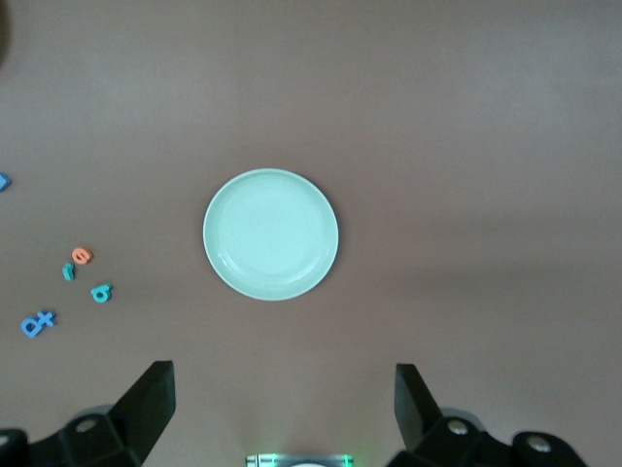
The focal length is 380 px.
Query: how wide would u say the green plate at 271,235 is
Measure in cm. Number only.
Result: 20.0
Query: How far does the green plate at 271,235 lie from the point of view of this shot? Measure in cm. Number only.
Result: 57.3
